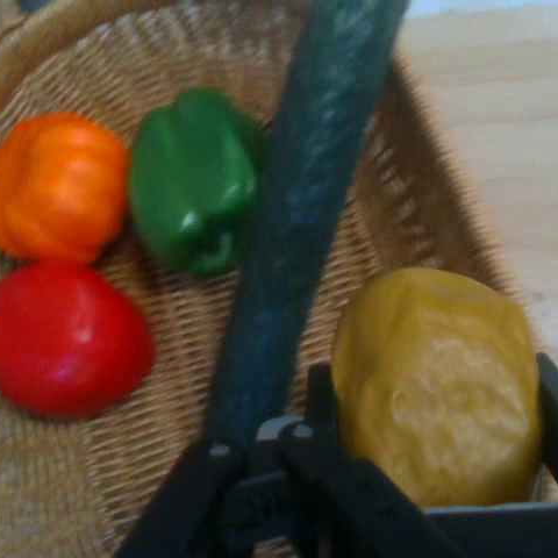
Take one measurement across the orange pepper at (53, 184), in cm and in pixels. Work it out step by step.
Real size ≈ 7.3 cm
Endpoints: (50, 258), (57, 112)
Size in the image = √((57 − 50)² + (258 − 112)²) = 146 px
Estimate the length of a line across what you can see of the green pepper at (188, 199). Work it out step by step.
Real size ≈ 8.7 cm
Endpoints: (176, 269), (209, 89)
Size in the image = √((209 − 176)² + (269 − 89)²) = 183 px
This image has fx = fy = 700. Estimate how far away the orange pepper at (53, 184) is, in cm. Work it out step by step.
Depth = focal length × real size ÷ size in the image = 700 × 7.3 ÷ 146 = 35.0 cm
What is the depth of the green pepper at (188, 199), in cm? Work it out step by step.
Depth = focal length × real size ÷ size in the image = 700 × 8.7 ÷ 183 = 33.3 cm
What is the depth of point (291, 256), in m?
0.287
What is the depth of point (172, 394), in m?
0.352
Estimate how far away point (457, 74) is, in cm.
37.3
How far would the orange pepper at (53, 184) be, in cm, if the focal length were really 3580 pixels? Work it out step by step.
Depth = focal length × real size ÷ size in the image = 3580 × 7.3 ÷ 146 = 179.0 cm
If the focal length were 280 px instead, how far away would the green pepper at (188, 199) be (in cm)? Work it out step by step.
Depth = focal length × real size ÷ size in the image = 280 × 8.7 ÷ 183 = 13.3 cm
